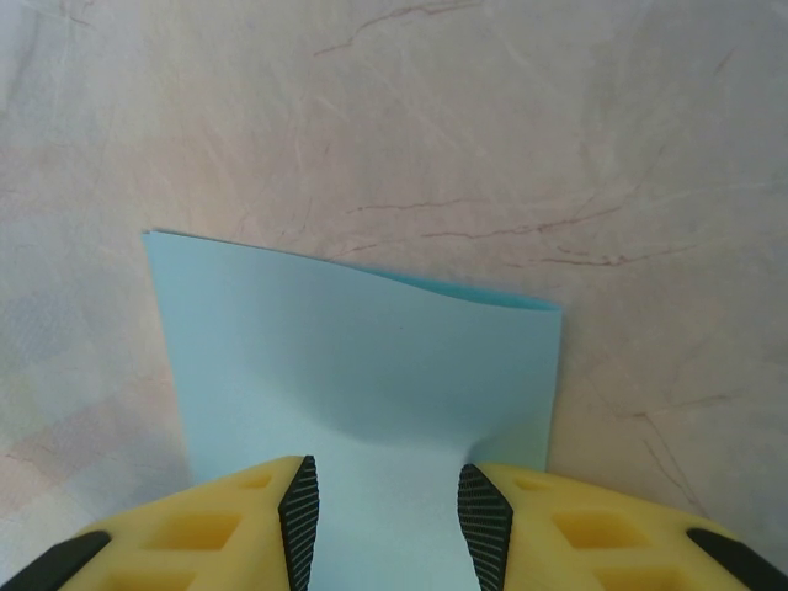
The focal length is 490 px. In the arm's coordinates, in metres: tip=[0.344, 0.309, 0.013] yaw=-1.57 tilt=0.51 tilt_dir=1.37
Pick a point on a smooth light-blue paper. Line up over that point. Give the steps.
Smooth light-blue paper: pixel (398, 378)
Spot straight below the gripper: (408, 462)
Error right in the picture ≈ -0.002 m
Error up in the picture ≈ 0.019 m
Picture right, in the arm's axes = (cos(yaw), sin(yaw)) = (cos(-1.57), sin(-1.57)) = (0.001, -1.000)
Picture up, in the arm's axes = (-sin(yaw), cos(yaw)) = (1.000, 0.001)
Move = error right × picture right + error up × picture up = -0.002 × (0.001, -1.000) + 0.019 × (1.000, 0.001) = (0.019, 0.002) m
Goal = tip + move = (0.344, 0.309) + (0.019, 0.002) = (0.363, 0.311) m
Length of the move = √(0.019² + 0.002²) = 0.019 m
Already lined up (within 0.02 m)? 0.019 < 0.02, so yes
